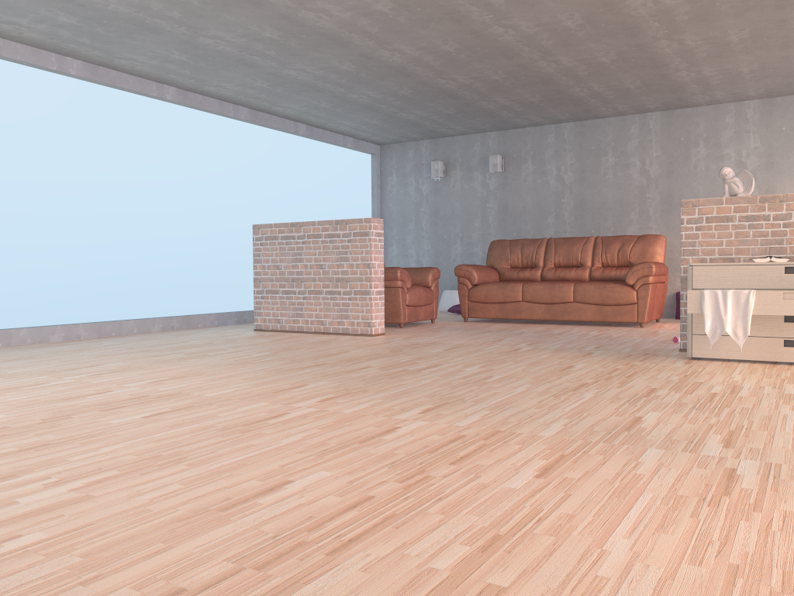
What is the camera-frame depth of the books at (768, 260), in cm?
426.3
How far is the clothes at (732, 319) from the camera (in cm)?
405.3
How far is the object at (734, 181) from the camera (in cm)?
467.7
